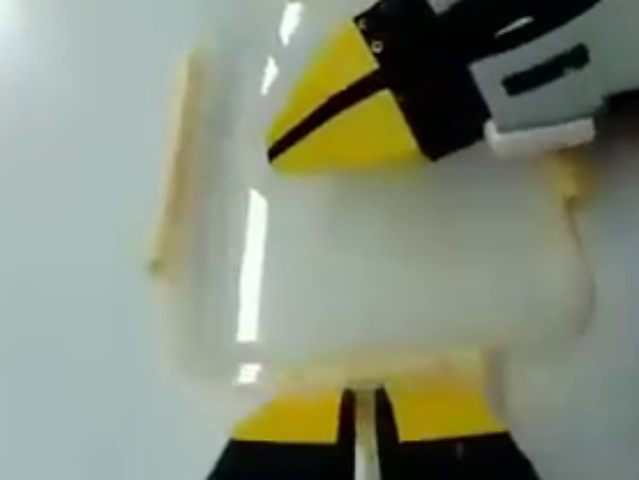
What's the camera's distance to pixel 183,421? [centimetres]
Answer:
14.9 cm
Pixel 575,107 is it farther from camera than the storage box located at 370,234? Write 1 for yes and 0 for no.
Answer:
0
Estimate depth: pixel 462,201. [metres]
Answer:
0.163 m
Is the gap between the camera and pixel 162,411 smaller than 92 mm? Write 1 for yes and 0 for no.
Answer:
0
